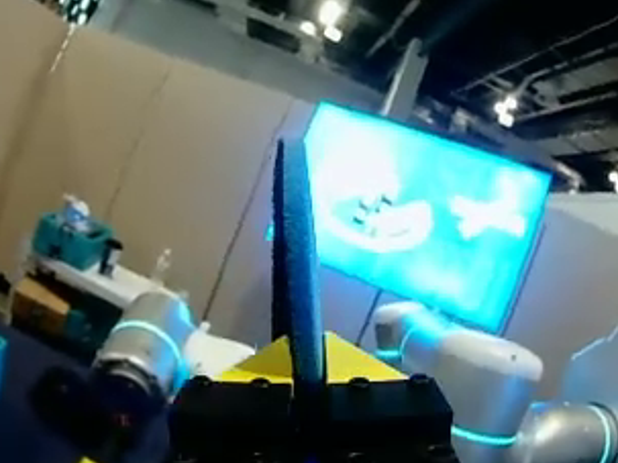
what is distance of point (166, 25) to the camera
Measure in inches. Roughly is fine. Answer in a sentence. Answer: From where the picture was taken, point (166, 25) is about 290 in away.
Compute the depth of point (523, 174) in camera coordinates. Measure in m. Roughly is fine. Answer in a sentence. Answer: Along the camera's viewing axis, point (523, 174) is 1.51 m out.
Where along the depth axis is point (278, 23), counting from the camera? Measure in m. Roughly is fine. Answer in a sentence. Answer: Point (278, 23) has a depth from the camera of 7.05 m.
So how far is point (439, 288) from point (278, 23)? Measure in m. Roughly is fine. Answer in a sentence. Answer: The distance separating point (439, 288) and point (278, 23) is roughly 6.77 m.
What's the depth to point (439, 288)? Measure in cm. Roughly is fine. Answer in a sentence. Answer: In this image, the depth of point (439, 288) is roughly 164 cm.
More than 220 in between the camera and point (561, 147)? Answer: Yes.
